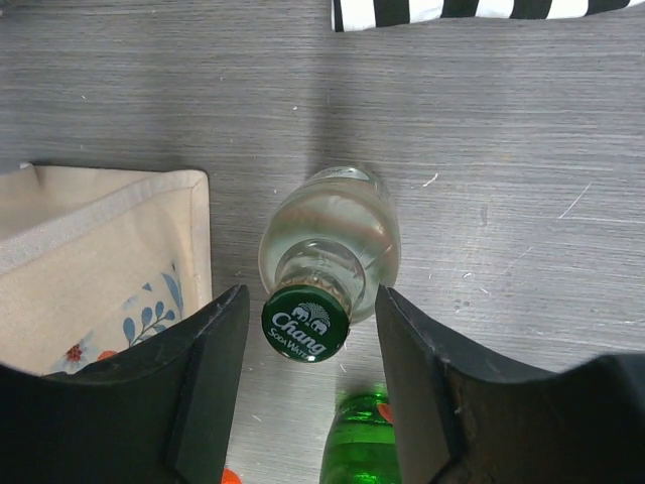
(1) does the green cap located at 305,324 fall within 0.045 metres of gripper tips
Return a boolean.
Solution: true
